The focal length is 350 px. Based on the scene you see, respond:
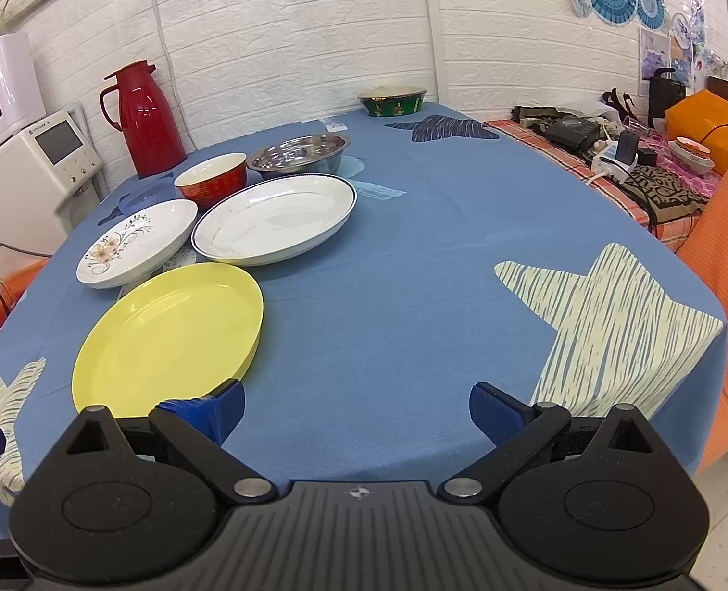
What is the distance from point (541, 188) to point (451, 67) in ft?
2.090

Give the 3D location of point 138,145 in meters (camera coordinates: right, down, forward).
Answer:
(-0.536, -0.358, 0.676)

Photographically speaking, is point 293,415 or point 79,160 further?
point 79,160

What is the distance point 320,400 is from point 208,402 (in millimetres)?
113

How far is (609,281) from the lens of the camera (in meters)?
0.250

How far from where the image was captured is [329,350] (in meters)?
0.238

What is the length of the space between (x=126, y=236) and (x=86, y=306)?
13.3cm

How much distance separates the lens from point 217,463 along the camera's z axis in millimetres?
61

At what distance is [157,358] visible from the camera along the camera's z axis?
24.9cm

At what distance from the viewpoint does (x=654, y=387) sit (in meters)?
0.182

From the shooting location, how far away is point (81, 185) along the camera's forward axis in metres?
0.660

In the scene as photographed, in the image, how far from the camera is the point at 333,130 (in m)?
0.700

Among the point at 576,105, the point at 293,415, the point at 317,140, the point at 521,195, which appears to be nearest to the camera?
the point at 293,415

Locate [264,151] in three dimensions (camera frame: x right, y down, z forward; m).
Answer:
(-0.145, -0.211, 0.481)

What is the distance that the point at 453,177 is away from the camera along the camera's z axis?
42.5 cm

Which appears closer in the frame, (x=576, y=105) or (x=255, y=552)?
(x=255, y=552)

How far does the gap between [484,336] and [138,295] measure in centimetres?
30.5

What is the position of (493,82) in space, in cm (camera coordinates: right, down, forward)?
(36.6, -60.1, 83.9)

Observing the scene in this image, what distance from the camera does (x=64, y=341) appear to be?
0.936 ft

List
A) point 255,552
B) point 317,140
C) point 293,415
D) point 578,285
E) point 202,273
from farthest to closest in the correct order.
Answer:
point 317,140 → point 202,273 → point 578,285 → point 293,415 → point 255,552

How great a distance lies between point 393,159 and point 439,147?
8.3 centimetres

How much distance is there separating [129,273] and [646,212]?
76.5cm

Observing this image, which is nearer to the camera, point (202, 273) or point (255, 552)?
point (255, 552)
